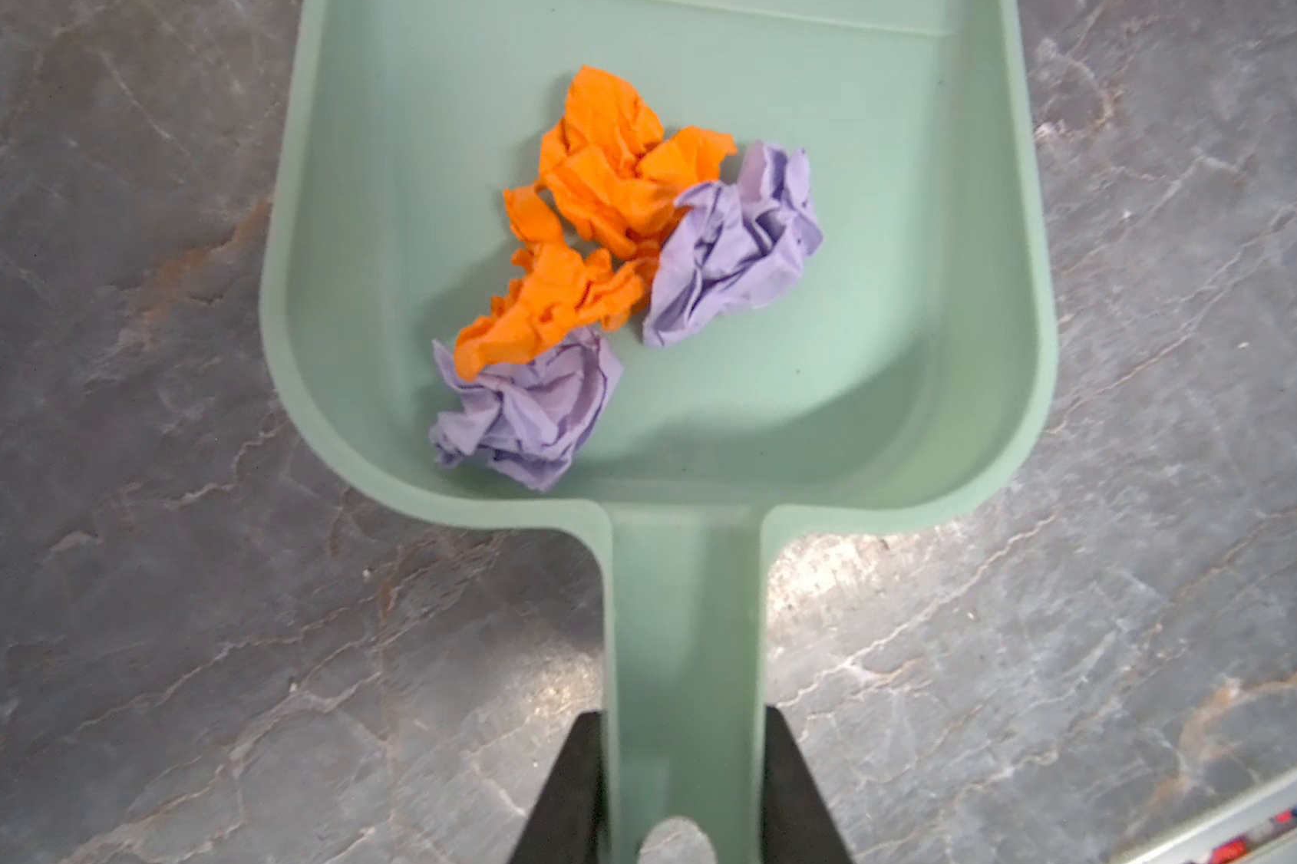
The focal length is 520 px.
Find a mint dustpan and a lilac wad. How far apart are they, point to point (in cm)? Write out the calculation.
Mint dustpan: pixel (849, 410), depth ≈ 12.2 cm
Lilac wad: pixel (746, 237), depth ≈ 10.3 cm
Difference across the image ≈ 4.1 cm
Depth difference = 12.2 − 10.3 = 1.9 cm
Total distance = √(difference across the image² + depth difference²) = √(4.1² + 1.9²) = 4.5 cm
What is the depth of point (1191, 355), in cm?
14.8
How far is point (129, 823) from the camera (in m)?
0.135
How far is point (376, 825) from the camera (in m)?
0.140
